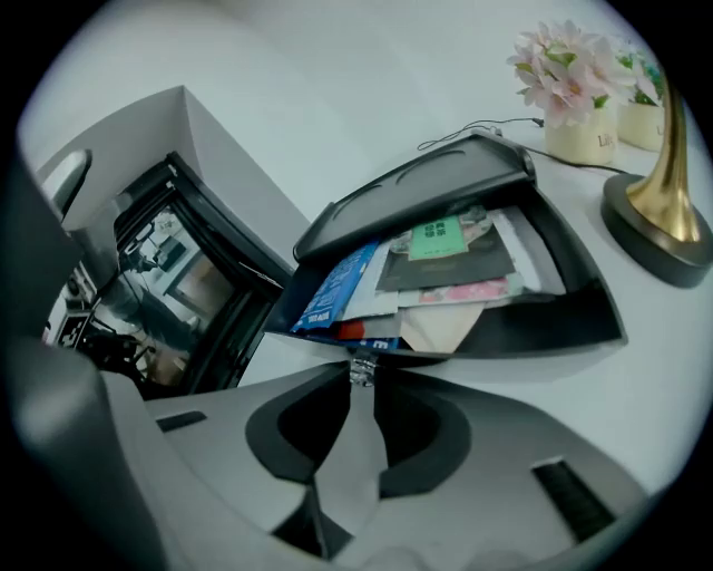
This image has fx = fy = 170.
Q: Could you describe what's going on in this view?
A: A gripper is reaching toward a dark box on a white surface, and the box holds a jumble of packets. Artificial-looking flowers in pale pots and a brass-coloured stand are on the right. On the left, a black-framed glossy panel shows what looks like a reflection of a room.
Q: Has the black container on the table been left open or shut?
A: Open
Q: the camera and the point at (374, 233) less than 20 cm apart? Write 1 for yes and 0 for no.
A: 1
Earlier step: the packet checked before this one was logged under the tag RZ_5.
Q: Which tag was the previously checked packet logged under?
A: The previously checked packet was logged under the tag RZ_5.
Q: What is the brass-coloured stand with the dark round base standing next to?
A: It stands next to the pots of flowers, on the right side of the white surface.
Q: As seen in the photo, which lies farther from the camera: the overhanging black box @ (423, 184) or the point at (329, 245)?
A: The point at (329, 245) lies farther out.
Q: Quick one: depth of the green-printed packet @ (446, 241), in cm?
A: 10 cm, roughly.
